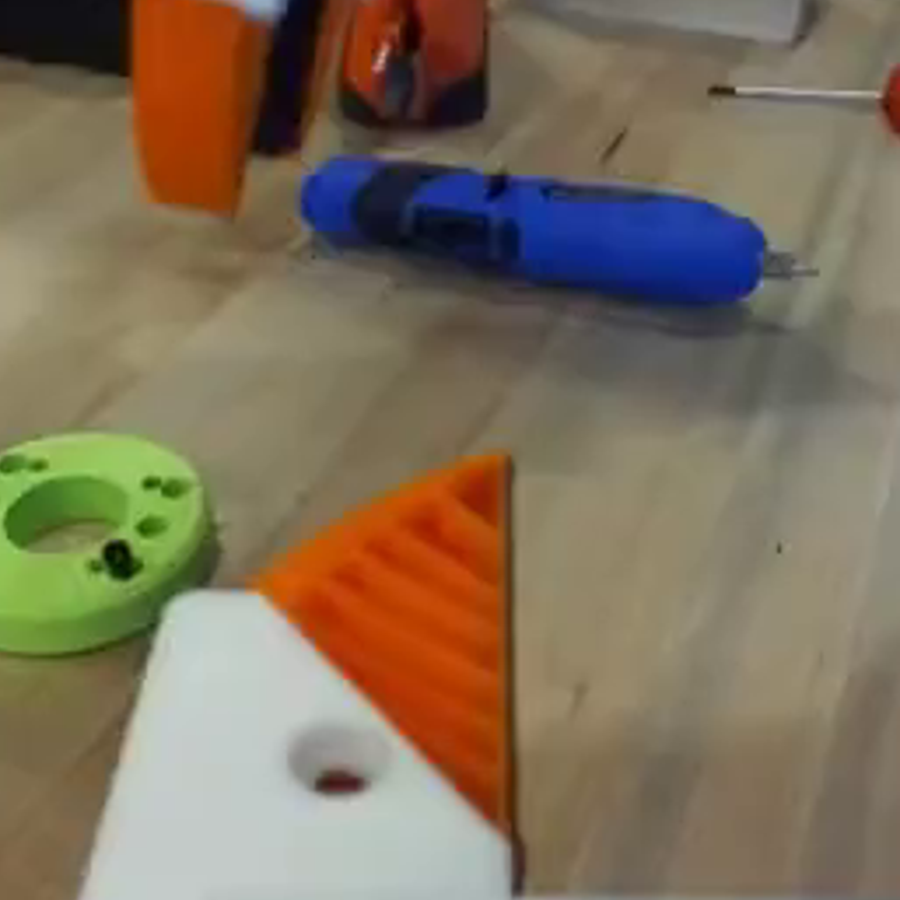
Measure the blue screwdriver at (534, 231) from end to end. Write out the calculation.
Physical size: about 22.7 cm
Opposite edges: (301, 202), (801, 265)
Size in pixels = sqrt((801 - 301)^2 + (265 - 202)^2) = 504 px
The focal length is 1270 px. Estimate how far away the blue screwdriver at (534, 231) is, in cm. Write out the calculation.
Distance from the camera = focal length * physical size / size in pixels = 1270 * 22.7 / 504 = 57.2 cm
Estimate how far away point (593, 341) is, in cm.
52.9
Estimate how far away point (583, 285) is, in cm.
55.0
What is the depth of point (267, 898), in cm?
10.7
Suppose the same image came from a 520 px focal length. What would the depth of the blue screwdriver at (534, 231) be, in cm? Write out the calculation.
Distance from the camera = focal length * physical size / size in pixels = 520 * 22.7 / 504 = 23.4 cm
